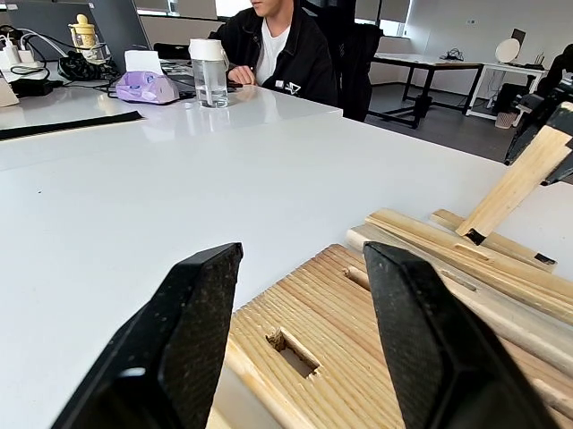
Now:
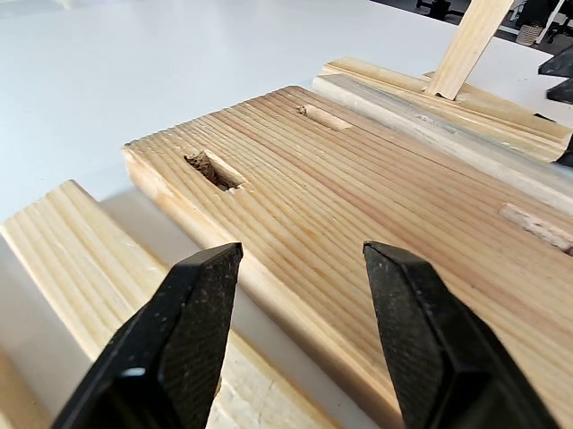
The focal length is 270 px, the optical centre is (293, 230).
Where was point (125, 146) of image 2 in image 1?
hidden
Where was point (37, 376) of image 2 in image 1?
out of view
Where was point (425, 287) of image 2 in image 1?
on the gripper
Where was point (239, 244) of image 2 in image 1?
on the gripper
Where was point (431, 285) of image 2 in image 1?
on the gripper
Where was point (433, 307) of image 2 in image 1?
on the gripper
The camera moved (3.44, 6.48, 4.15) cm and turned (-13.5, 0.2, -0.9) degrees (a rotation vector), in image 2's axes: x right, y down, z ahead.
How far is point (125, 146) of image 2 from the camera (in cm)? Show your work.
Match in image 1: hidden, so can't triangulate
Depth by eye ≈ 15.4 cm
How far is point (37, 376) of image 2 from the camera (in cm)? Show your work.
Match in image 1: out of view, so can't triangulate
Depth by eye ≈ 9.9 cm
